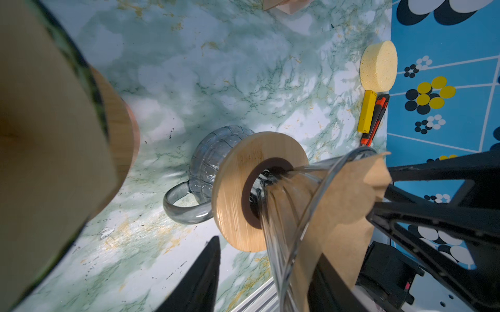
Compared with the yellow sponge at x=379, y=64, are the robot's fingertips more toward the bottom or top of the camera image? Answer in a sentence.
The robot's fingertips are closer to the bottom edge than the yellow sponge at x=379, y=64.
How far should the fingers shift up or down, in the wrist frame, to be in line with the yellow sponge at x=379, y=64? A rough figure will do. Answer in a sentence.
In the tool frame, the yellow sponge at x=379, y=64's up/down displacement from the approach line is 0.06 meters up.
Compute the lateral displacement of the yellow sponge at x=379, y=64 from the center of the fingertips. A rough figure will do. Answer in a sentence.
The side-to-side move that centers the gripper on the yellow sponge at x=379, y=64 is 0.25 meters to the right.
